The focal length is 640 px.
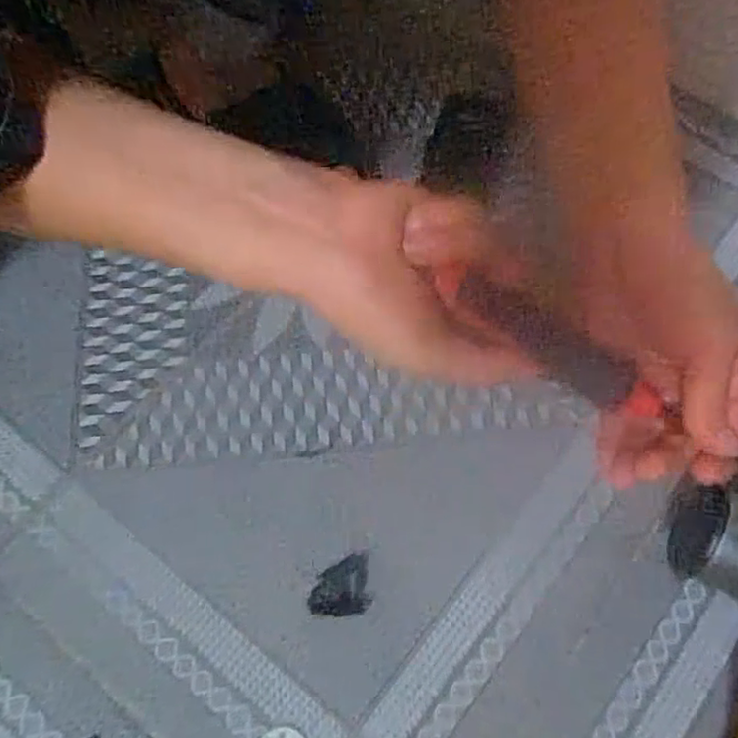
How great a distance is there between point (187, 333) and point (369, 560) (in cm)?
19.8

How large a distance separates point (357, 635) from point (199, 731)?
0.099 metres

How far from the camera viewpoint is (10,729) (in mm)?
347

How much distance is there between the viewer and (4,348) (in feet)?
1.460

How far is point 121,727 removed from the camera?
34.5 centimetres

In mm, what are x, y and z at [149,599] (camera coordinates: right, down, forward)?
(-129, 137, 376)

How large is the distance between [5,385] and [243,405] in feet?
0.524

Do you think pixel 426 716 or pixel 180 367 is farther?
pixel 180 367

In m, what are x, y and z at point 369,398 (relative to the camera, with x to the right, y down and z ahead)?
(0.001, 0.020, 0.420)

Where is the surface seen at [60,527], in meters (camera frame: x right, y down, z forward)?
(-0.189, 0.098, 0.396)

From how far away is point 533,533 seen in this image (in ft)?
1.248

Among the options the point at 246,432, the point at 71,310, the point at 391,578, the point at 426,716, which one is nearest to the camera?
the point at 426,716

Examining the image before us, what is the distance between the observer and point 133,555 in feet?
1.268

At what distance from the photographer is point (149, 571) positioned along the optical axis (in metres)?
0.383

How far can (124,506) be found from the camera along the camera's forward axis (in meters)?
0.400

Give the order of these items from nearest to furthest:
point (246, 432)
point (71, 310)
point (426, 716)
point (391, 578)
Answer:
point (426, 716), point (391, 578), point (246, 432), point (71, 310)

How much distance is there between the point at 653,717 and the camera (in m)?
0.333

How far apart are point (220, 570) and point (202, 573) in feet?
0.037

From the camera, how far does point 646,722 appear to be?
33.2cm

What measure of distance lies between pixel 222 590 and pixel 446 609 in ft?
0.435

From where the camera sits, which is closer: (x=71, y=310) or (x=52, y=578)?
(x=52, y=578)

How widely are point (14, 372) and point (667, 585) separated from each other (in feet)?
1.439
